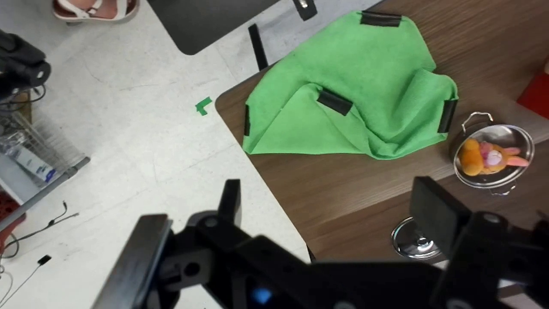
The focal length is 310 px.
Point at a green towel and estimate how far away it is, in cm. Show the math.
Location: (365, 61)
Opposite edges: (260, 81), (456, 88)
Span in pixels = sqrt((456 - 260)**2 + (88 - 81)**2) = 196 px
True span ~ 26.8 cm
Distance = focal length * true span / span in pixels = 310 * 26.8 / 196 = 42.4 cm
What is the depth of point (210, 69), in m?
1.186
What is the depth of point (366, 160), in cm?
50.2
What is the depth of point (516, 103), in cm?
43.6
